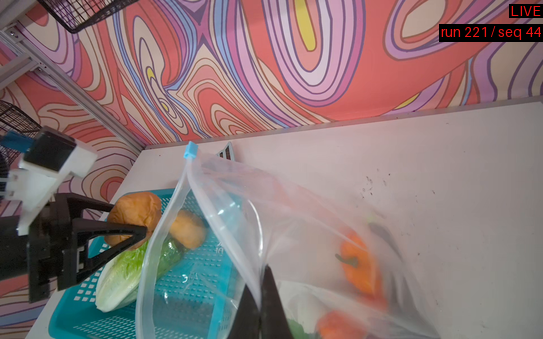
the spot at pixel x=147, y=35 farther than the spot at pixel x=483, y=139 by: 11.0 centimeters
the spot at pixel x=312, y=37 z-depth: 39.6 centimeters
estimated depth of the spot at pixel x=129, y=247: 24.7 centimeters
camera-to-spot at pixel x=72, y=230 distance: 19.1 centimeters
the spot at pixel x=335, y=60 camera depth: 41.9 centimeters
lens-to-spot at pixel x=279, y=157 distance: 51.0 centimeters
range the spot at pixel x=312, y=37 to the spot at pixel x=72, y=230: 47.8 centimeters
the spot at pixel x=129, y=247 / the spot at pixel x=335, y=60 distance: 49.5 centimeters
